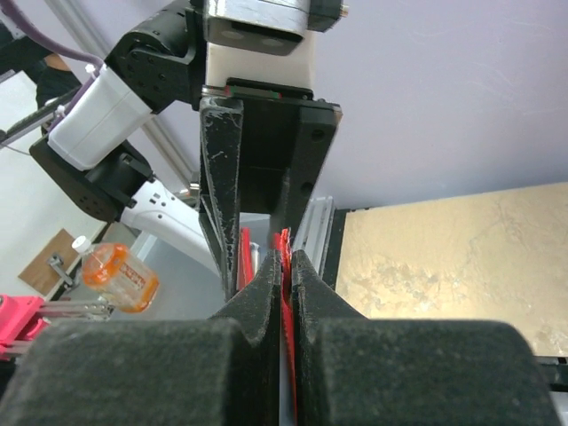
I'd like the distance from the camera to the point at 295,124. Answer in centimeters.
19.4 cm
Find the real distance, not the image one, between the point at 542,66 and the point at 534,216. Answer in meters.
0.230 m
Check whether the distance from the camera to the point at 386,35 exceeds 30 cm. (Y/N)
Y
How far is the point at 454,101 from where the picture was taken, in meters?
0.572 m
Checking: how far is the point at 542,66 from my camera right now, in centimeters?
50.7 cm
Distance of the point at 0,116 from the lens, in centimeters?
231.4 cm
